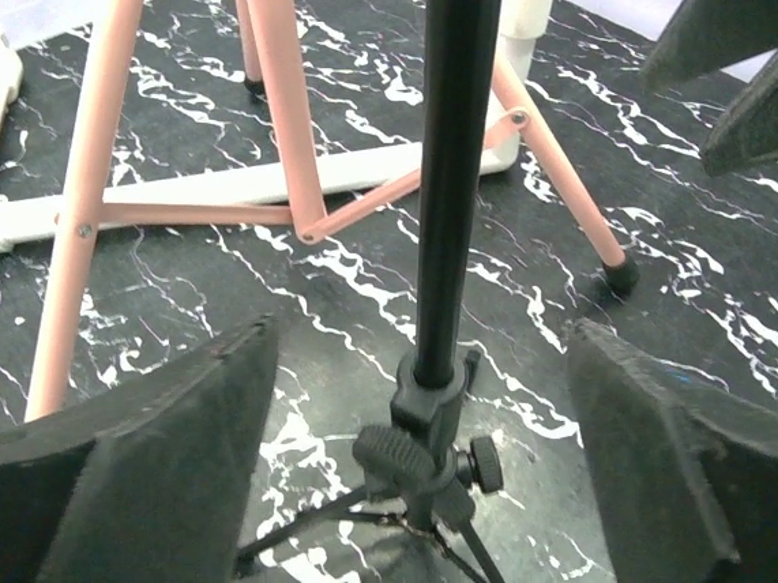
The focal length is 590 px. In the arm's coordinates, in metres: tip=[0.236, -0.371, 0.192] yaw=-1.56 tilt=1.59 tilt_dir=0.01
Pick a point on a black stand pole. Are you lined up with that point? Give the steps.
Black stand pole: pixel (421, 473)
Going straight down, the gripper lands at: (420, 331)
Error right in the picture ≈ 0.002 m
Error up in the picture ≈ -0.027 m
Picture right, in the arm's axes = (cos(yaw), sin(yaw)) = (cos(-1.56), sin(-1.56)) = (0.011, -1.000)
Picture up, in the arm's axes = (-sin(yaw), cos(yaw)) = (1.000, 0.011)
Move = error right × picture right + error up × picture up = 0.002 × (0.011, -1.000) + (-0.027) × (1.000, 0.011) = (-0.027, -0.002) m
New position = tip + move = (0.236, -0.371) + (-0.027, -0.002) = (0.209, -0.373) m
Distance to move = √((-0.027)² + (-0.002)²) = 0.027 m
Lined up (within 0.02 m)? 0.027 ≥ 0.02, so no
